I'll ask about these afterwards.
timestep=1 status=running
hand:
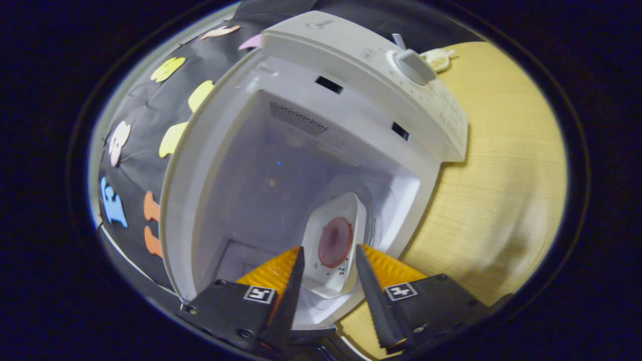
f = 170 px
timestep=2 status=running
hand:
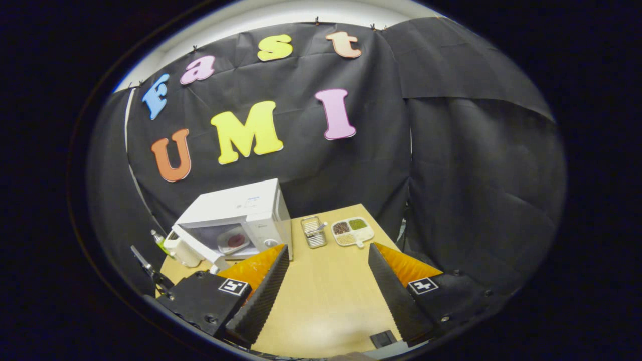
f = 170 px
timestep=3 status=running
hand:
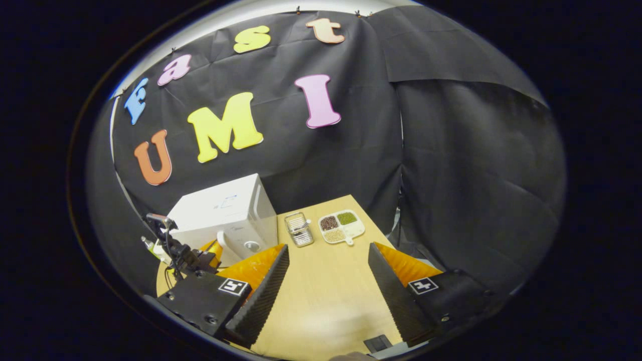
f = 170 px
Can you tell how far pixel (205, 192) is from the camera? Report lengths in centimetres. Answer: About 51.8 cm
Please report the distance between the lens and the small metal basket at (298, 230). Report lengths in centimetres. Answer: About 56.0 cm
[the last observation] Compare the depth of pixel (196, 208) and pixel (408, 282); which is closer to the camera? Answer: Pixel (408, 282)
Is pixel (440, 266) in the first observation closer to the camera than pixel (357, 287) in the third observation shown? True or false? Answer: True
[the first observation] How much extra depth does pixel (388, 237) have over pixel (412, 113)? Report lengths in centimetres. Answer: About 4.8 cm
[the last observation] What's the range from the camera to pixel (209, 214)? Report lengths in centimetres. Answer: About 37.9 cm
